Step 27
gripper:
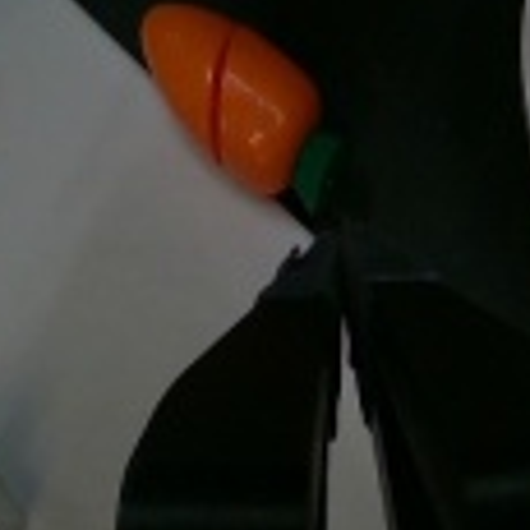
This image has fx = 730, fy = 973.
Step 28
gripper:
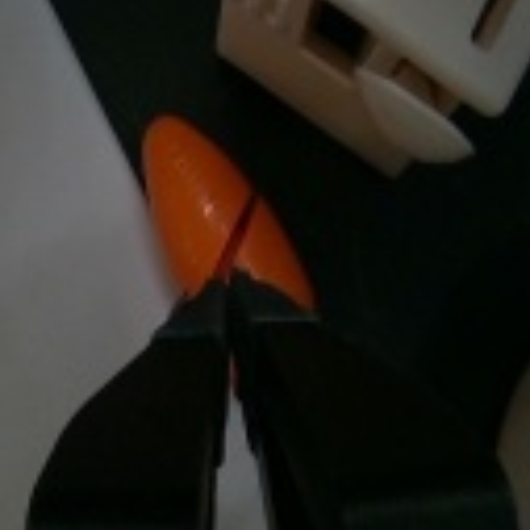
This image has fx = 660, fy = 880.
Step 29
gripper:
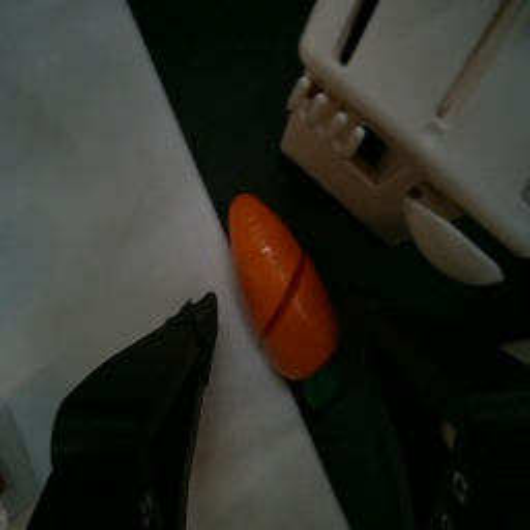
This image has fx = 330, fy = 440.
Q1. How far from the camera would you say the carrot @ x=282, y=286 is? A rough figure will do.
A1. 143 millimetres.

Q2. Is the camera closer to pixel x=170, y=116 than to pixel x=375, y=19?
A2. No.

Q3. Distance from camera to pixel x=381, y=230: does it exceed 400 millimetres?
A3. No.

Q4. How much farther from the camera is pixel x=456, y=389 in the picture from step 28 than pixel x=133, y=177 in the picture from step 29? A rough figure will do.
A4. 64 millimetres.

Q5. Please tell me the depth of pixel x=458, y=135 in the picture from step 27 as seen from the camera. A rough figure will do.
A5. 241 millimetres.

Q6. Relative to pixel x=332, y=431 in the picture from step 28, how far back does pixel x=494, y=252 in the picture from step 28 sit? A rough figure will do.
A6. 157 millimetres.

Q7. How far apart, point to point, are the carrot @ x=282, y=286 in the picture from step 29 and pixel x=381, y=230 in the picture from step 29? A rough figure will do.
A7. 63 millimetres.

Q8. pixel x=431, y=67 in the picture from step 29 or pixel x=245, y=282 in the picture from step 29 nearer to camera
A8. Pixel x=431, y=67 in the picture from step 29.

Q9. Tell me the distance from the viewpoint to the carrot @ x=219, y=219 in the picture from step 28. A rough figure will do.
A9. 200 millimetres.

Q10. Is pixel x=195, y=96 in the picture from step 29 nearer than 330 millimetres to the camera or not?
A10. Yes.

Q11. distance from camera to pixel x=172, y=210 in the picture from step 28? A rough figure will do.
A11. 203 millimetres.

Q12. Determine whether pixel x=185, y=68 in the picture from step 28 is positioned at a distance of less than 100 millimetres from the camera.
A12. No.

